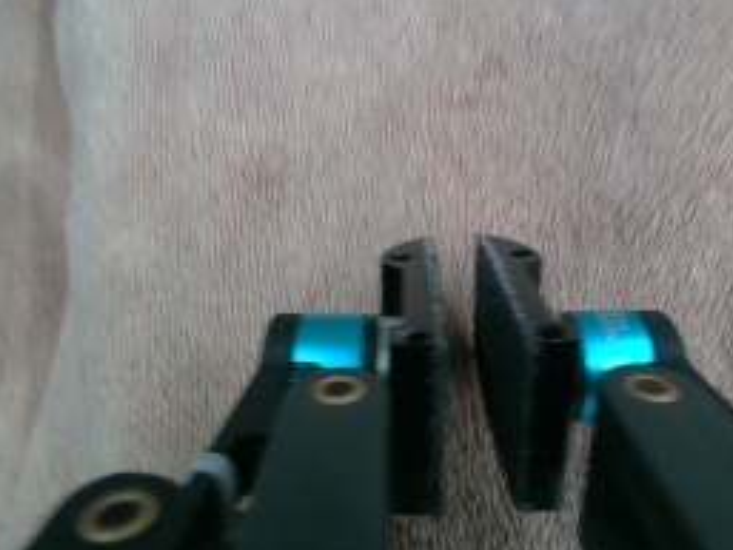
1. Does pixel (132, 445) or pixel (152, 78) sit farther from the camera?
pixel (152, 78)
2. So how far is pixel (540, 266) from pixel (132, 445)?
3 inches
3. I'd like the distance from the camera to pixel (201, 377).
4 inches
4. Less than 8 inches from the camera: is that where pixel (540, 266) is?
yes
5. How far away from the viewer does pixel (175, 200) sit?
6 inches
